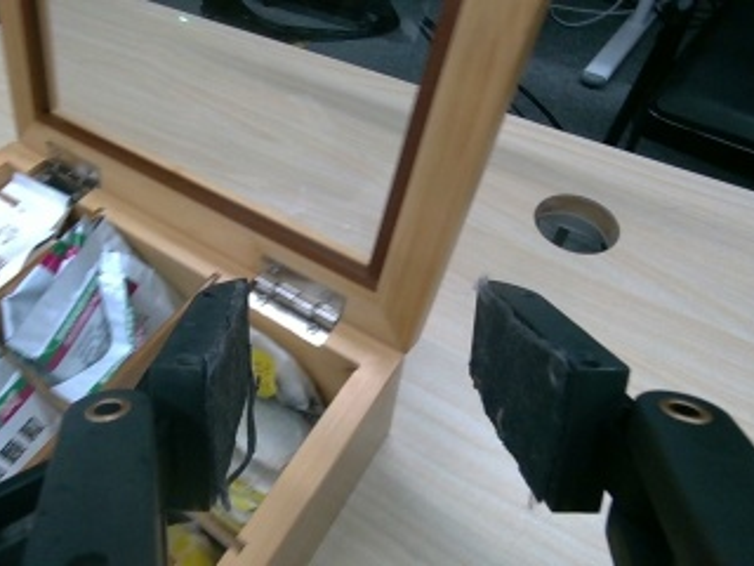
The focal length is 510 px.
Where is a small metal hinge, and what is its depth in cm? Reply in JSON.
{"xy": [288, 298], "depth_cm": 19.6}
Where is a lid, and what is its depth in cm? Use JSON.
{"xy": [295, 156], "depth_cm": 36.0}
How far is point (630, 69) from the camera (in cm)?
148.3
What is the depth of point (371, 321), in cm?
18.3
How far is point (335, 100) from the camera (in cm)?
40.0
